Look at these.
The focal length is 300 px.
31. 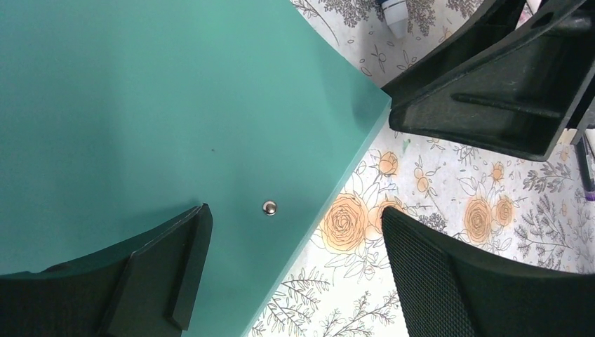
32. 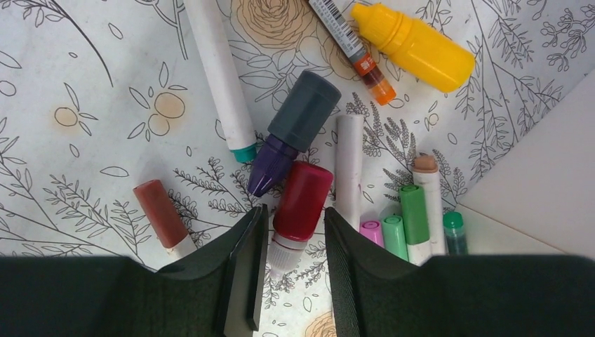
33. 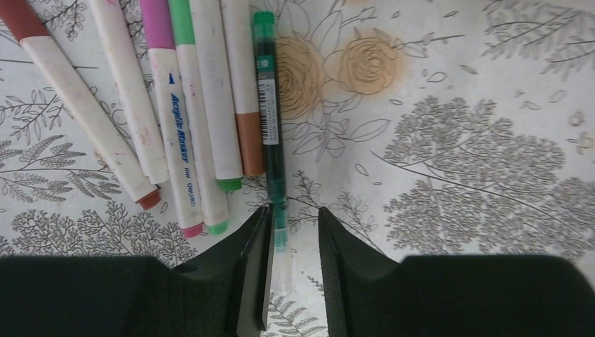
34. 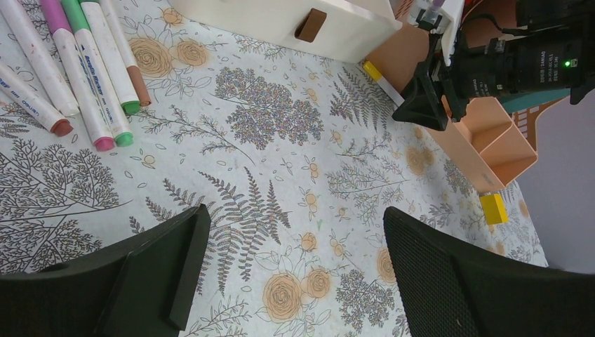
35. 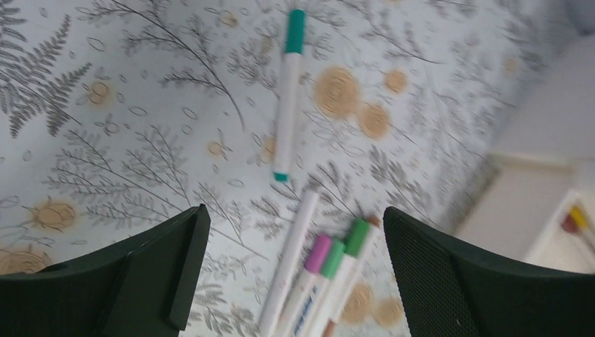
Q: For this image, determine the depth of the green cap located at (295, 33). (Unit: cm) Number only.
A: 21.3
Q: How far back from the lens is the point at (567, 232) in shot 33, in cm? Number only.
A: 16.2
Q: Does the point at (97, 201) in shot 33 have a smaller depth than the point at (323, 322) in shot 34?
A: Yes.
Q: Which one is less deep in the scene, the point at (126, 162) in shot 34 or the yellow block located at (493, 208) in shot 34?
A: point at (126, 162) in shot 34
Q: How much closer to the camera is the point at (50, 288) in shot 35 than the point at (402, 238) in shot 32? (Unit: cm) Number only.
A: 10.5
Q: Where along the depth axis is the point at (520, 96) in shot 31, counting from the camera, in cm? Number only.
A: 15.4
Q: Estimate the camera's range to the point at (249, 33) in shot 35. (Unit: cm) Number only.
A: 21.1
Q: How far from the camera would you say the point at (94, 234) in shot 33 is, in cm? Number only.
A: 16.8
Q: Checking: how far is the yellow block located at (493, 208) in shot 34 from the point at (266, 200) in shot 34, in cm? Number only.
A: 43.0
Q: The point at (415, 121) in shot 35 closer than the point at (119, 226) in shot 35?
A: No.
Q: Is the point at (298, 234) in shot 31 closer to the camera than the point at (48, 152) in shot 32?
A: No.
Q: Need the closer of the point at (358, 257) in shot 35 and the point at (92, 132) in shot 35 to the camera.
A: point at (92, 132) in shot 35
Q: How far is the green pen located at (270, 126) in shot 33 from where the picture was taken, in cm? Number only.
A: 14.1
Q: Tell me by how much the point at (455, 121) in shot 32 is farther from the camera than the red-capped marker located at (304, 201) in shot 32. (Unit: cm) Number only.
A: 2.9
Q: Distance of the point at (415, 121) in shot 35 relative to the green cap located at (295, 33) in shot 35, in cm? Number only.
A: 12.7
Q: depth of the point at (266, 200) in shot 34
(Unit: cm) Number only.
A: 28.4
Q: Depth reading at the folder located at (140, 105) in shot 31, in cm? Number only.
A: 14.5
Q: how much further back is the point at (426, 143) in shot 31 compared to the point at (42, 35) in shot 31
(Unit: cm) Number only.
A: 11.1
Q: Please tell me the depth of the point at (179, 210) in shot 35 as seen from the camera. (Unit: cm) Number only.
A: 21.1
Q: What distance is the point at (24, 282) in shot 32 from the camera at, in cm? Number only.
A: 3.2
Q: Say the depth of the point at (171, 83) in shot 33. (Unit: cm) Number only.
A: 13.8
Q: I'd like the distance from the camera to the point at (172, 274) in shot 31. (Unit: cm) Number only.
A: 10.4
